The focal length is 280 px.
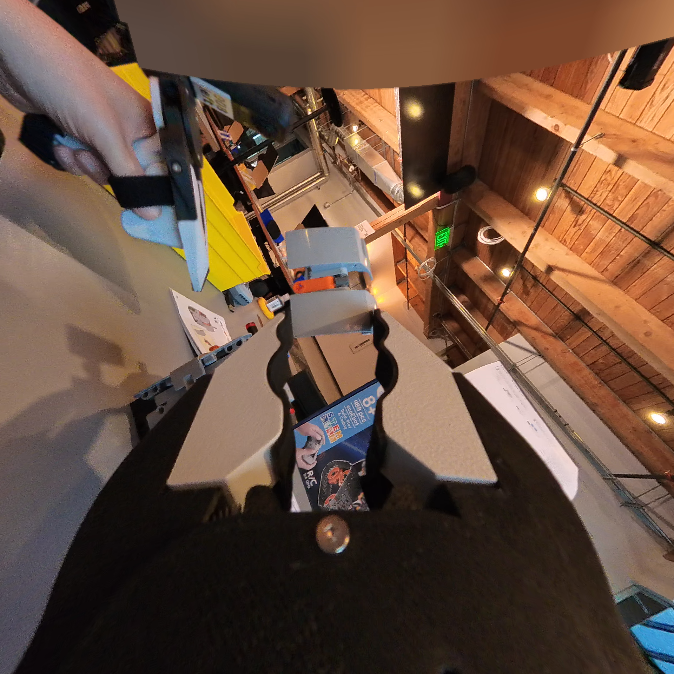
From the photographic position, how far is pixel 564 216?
115.10 inches

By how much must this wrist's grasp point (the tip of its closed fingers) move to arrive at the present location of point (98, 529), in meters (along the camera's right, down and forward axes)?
(-0.044, 0.050, -0.099)

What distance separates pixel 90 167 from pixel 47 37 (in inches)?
2.72

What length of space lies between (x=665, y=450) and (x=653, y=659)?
7.971 feet

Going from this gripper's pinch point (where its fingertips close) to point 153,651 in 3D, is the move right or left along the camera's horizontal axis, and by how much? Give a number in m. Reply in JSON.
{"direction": "left", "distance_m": 0.023}

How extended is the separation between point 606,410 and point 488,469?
186.95 inches

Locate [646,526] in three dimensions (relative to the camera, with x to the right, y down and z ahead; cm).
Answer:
(370.3, 226.2, 338.4)

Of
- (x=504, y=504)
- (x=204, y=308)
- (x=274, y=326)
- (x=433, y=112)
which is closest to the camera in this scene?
(x=504, y=504)

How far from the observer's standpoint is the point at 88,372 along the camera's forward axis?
20.0 cm

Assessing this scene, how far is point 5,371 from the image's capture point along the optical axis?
0.506 feet

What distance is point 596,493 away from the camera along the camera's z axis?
11.842 ft

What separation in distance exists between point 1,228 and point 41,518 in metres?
0.195

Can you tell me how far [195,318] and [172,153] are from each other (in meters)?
0.235

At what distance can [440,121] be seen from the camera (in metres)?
2.954

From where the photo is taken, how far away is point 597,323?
3194 millimetres

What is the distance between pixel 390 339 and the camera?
4.31 inches

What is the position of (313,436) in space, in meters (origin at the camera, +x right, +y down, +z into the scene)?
(-0.040, 0.169, 0.480)

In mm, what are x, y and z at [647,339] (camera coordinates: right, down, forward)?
(2762, 27, 2513)

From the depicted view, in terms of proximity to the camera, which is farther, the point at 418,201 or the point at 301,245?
the point at 418,201

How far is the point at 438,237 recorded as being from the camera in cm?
433.4

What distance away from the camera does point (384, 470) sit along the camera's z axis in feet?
0.244

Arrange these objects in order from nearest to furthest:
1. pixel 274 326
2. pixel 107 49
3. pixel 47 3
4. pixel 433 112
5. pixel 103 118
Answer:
pixel 274 326, pixel 103 118, pixel 47 3, pixel 107 49, pixel 433 112

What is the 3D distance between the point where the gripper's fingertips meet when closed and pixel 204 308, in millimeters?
355

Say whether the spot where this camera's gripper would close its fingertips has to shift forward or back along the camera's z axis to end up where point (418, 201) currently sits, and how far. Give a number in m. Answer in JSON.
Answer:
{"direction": "forward", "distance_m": 3.540}

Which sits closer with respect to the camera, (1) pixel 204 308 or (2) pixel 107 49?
(1) pixel 204 308

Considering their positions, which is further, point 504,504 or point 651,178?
point 651,178

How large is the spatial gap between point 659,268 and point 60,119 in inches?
142.88
